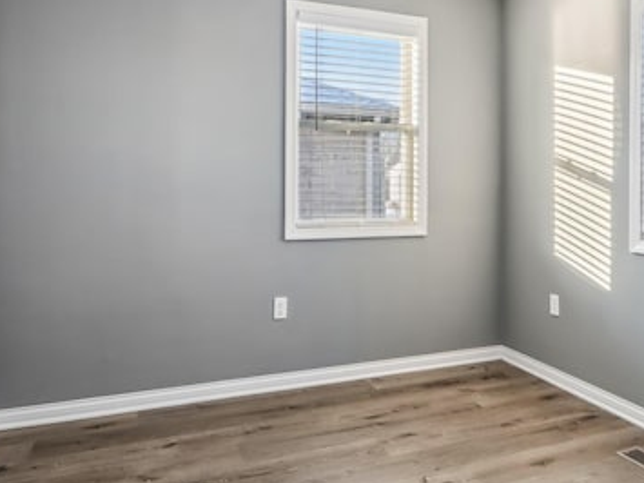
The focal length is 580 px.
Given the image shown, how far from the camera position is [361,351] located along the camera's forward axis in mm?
3603

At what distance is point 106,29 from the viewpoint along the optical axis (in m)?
3.02

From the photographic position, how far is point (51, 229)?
3039mm

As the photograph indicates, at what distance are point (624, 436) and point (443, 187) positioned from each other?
174cm

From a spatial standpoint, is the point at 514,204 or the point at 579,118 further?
the point at 514,204

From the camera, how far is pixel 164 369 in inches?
129

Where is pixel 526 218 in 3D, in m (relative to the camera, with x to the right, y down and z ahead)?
(1.32, -0.15, 3.60)

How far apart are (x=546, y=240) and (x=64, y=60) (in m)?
2.84

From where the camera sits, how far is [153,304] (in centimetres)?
321

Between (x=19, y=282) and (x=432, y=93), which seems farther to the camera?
(x=432, y=93)

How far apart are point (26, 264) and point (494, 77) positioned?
2.95 metres

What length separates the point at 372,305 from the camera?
11.8ft

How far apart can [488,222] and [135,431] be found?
240 centimetres

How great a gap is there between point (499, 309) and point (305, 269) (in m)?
1.41

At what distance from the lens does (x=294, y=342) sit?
346cm

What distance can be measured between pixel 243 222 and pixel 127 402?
1089mm

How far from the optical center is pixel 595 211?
119 inches

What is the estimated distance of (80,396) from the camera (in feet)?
10.4

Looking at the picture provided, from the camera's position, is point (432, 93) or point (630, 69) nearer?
point (630, 69)

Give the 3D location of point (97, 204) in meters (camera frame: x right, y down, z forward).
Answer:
(-1.13, -0.20, 3.09)

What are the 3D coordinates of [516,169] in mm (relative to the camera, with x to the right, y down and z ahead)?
(1281, -471, 3671)
